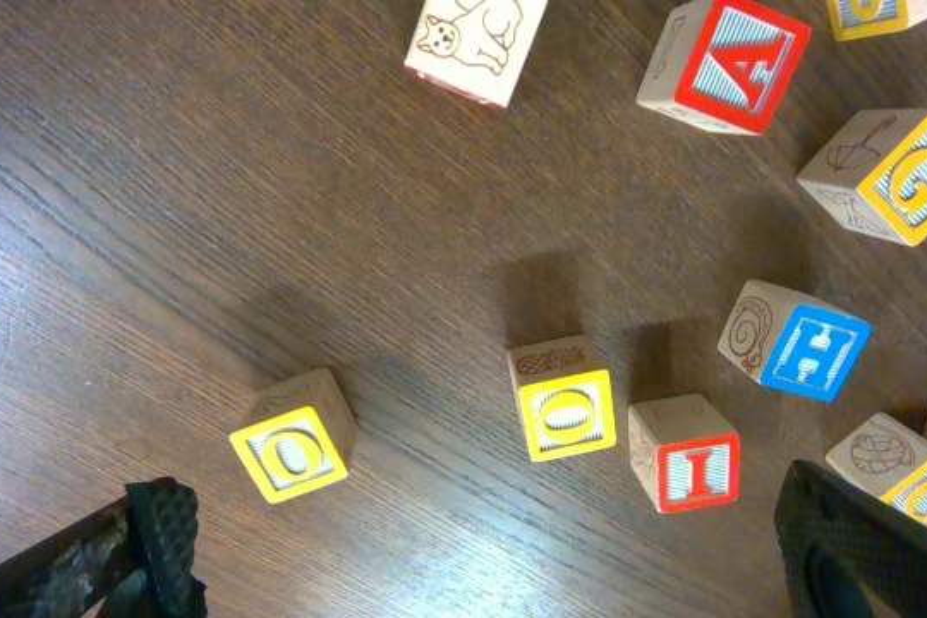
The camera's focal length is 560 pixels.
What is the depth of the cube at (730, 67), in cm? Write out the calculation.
True span ≈ 4.1 cm
Edge pixels: (659, 38), (785, 89)
Span in the image = √((785 − 659)² + (89 − 38)²) = 136 px
Distance from the camera = focal length × true span ÷ span in the image = 560 × 4.1 ÷ 136 = 16.9 cm
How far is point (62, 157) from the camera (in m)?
0.180
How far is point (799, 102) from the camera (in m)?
0.191
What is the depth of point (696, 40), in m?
0.153
